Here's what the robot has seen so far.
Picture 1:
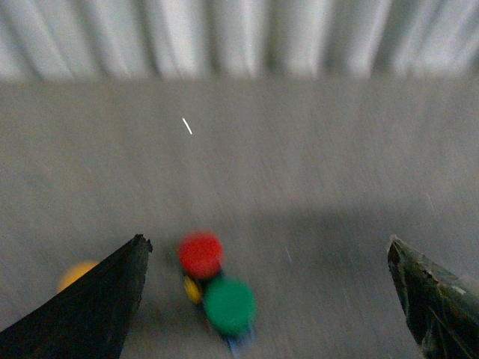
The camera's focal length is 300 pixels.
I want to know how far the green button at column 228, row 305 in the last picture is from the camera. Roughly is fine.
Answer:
8 inches
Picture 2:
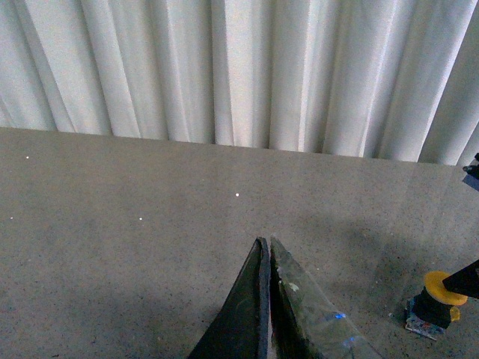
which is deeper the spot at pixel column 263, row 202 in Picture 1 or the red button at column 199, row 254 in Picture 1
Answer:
the spot at pixel column 263, row 202 in Picture 1
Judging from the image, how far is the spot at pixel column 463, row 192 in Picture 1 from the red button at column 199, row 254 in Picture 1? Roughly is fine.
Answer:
14 inches
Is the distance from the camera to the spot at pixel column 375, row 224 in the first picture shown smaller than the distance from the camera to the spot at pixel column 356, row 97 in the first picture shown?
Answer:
yep
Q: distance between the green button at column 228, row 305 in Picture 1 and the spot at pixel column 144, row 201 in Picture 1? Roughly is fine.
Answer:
9 inches
